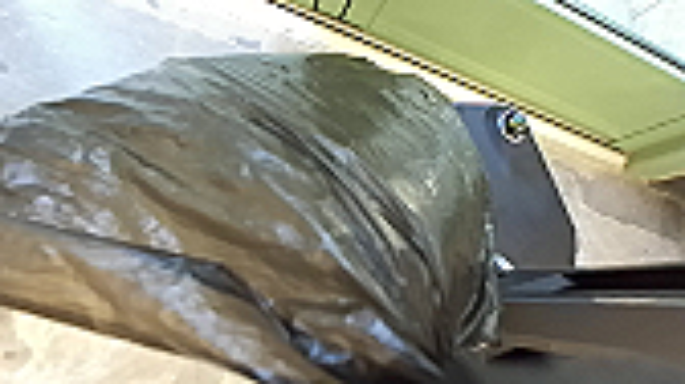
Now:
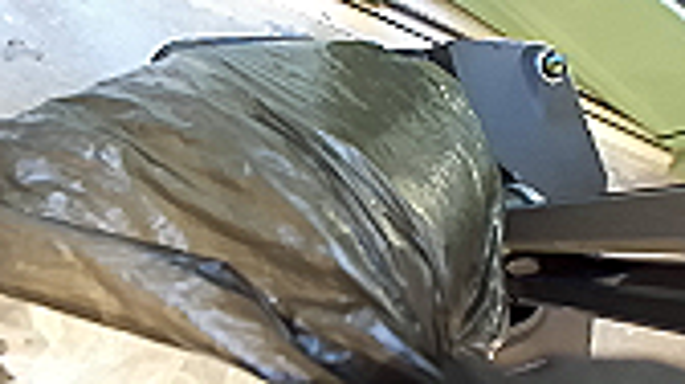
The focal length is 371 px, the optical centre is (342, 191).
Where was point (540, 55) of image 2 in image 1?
[502, 116]
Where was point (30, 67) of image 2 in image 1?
out of view
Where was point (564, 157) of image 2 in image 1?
[533, 213]
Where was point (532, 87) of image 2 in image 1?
[497, 146]
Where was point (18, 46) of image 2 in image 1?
out of view
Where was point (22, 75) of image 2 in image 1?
out of view
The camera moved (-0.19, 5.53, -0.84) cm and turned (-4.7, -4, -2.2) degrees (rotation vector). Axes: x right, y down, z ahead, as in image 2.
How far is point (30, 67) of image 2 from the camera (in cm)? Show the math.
Same point in image 1: out of view, so can't triangulate
Depth ≈ 63.9 cm
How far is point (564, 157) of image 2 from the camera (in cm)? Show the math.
Same point in image 1: (533, 213)
Lens distortion: small
Without the rotation = (533, 213) rotated by (4.7, 4, 2.2) degrees = (566, 191)
Shift in y = 191 - 157 = 34 px
Pixels from centre = 191 - 191 = 0 px
Depth = (focal length · move down - pixels from centre · move ahead) / shift = (371 · 5.53 - 0 · (-0.84)) / 34 = (2051.63 - 0) / 34 = 2051.63 / 34 = 60.3 cm
